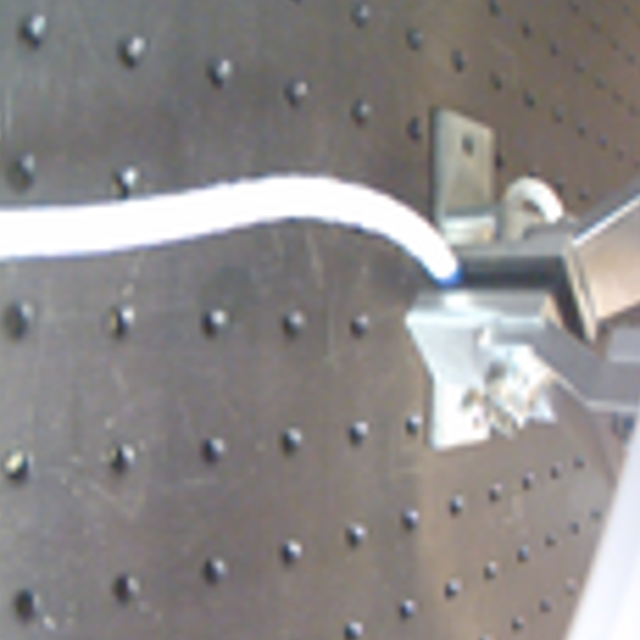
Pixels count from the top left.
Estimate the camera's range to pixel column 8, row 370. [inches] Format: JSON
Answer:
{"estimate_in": 4.6}
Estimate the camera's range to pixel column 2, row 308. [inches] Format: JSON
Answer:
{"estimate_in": 4.6}
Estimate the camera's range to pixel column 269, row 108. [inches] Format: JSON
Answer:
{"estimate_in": 6.2}
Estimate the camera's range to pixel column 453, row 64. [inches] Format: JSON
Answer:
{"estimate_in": 8.2}
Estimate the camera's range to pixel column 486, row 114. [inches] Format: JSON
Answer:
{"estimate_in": 8.6}
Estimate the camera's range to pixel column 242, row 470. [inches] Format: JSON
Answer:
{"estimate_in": 6.1}
